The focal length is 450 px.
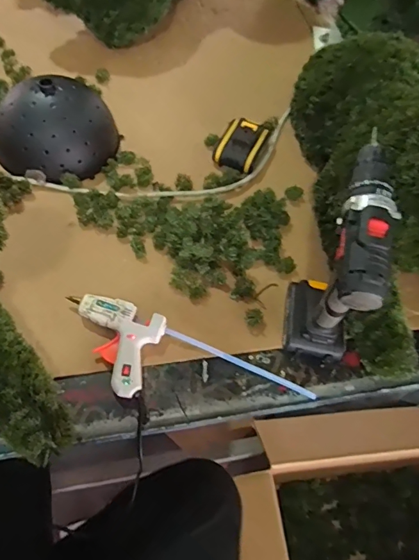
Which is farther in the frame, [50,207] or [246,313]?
[50,207]

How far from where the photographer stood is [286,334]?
23.93 inches

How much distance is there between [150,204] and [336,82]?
1.185 feet

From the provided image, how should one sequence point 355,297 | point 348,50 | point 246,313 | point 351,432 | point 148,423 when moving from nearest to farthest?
point 355,297 → point 148,423 → point 246,313 → point 348,50 → point 351,432

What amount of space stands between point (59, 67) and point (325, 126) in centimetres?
55.0

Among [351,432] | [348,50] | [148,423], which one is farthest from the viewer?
[351,432]

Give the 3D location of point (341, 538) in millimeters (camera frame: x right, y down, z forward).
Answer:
(330, 652, 1158)

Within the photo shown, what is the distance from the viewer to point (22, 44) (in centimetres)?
92.5

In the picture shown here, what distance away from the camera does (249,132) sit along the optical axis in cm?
78.8

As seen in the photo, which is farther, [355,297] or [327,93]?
[327,93]

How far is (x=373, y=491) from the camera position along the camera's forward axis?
1233 millimetres

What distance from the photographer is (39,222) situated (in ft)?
2.230

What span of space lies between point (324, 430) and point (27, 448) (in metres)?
0.828

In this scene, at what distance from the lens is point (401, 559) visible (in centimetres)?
114.3

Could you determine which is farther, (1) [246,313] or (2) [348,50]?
(2) [348,50]

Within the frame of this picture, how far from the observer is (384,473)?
1250 mm

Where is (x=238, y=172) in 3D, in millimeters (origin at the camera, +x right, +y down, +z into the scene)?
(48, -185, 775)

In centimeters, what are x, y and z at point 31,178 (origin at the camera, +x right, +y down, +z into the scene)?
(-28.7, -16.4, 70.1)

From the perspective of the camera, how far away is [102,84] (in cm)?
88.1

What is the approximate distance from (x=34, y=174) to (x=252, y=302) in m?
0.400

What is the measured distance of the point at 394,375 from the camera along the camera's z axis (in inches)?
23.04

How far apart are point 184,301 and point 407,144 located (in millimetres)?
346

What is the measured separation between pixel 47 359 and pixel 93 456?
55.7 cm
